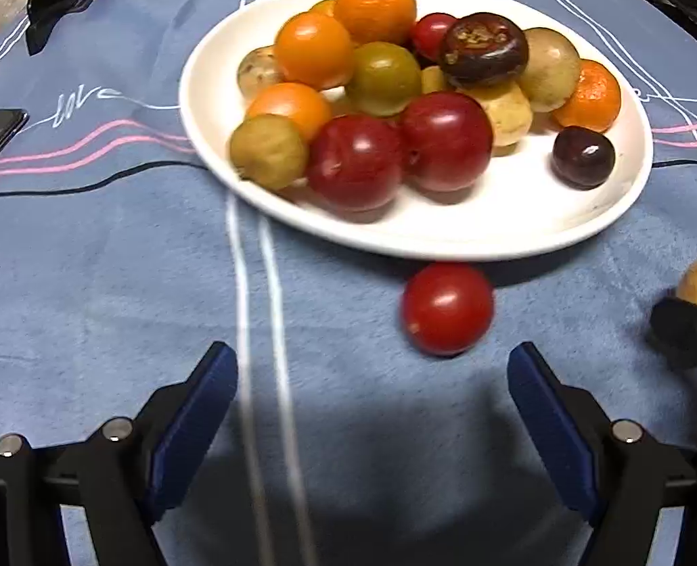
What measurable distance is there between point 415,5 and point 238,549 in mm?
248

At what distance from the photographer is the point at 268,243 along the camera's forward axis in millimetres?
162

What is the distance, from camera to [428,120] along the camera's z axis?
0.484 ft

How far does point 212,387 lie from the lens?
0.101 metres

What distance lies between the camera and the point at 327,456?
12.6cm

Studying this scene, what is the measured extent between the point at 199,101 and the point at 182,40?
0.132 meters

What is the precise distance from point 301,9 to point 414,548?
0.301 m

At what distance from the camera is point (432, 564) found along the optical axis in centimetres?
10.7

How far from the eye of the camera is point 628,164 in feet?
0.527

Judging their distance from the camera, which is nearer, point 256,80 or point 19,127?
point 256,80

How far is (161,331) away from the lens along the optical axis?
14.6 centimetres

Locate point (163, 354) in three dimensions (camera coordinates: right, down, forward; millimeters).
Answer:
(-68, 28, 141)

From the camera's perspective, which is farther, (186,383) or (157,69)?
(157,69)

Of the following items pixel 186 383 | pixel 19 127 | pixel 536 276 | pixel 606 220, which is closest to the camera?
pixel 186 383

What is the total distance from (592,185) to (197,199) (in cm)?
18.0

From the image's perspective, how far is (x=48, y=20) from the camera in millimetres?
299

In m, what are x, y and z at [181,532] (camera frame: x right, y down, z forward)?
(-0.054, 0.082, 0.110)

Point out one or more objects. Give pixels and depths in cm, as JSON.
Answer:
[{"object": "round worktop", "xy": [31, 279], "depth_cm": 15.4}]
